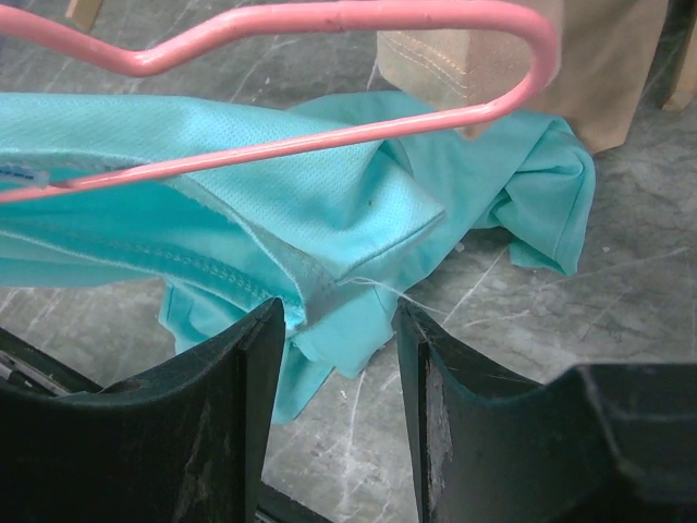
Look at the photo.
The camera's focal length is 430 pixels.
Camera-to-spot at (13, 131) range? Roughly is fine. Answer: 11 centimeters
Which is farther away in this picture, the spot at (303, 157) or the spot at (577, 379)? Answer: The spot at (303, 157)
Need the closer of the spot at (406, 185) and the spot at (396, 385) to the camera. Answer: The spot at (406, 185)
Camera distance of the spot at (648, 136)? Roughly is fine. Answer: 29 centimeters
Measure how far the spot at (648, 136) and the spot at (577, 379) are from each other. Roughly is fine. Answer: 33 centimeters
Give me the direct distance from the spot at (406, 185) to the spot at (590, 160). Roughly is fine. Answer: 16 centimeters
